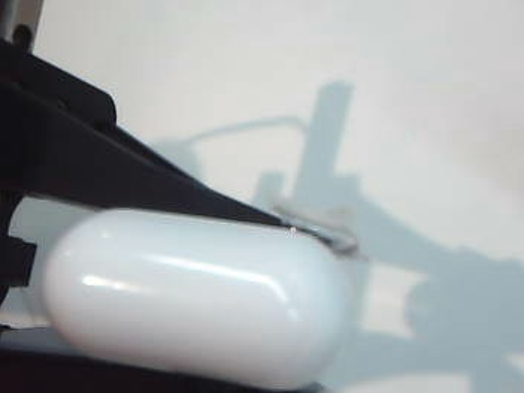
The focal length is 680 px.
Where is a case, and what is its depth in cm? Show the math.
Location: (193, 299)
Endpoints: (183, 373), (211, 220)
Apparent span = √((211 - 183)² + (373 - 220)²) = 156 px
Actual span ≈ 2.2 cm
Depth = focal length · actual span / apparent span = 680 · 2.2 / 156 = 9.6 cm
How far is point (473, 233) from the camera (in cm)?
25.2
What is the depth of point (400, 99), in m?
0.297
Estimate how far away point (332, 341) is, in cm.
9.1
